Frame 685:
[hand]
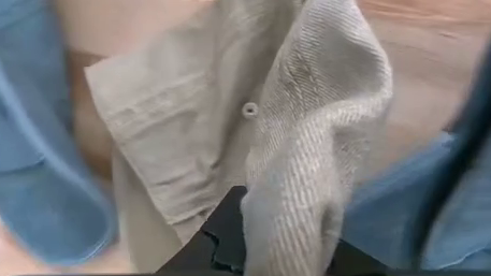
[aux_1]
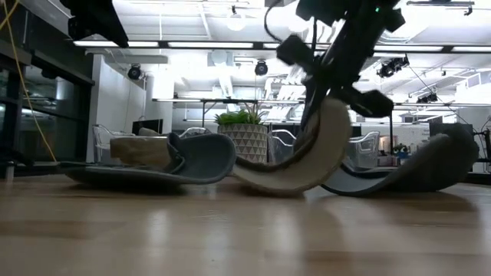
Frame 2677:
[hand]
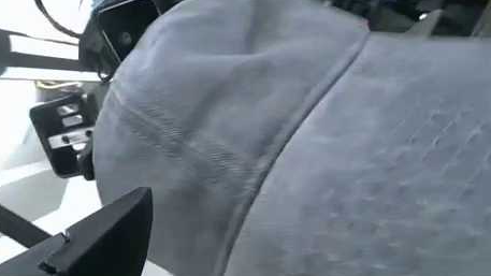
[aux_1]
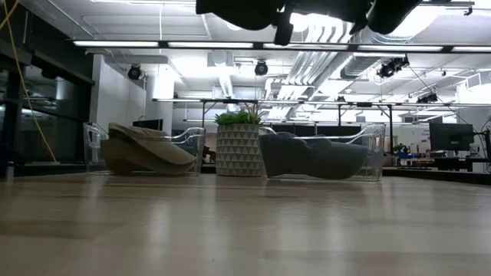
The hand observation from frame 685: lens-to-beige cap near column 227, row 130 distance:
7.2 inches
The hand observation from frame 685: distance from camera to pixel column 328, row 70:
3.8 inches
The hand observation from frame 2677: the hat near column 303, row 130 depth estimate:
4.1 inches
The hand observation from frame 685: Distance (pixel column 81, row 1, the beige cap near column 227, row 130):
6.4 inches
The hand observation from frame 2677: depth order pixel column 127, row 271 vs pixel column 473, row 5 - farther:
pixel column 473, row 5
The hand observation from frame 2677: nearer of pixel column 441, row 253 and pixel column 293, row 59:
pixel column 441, row 253
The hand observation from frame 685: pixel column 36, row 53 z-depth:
9.4 inches
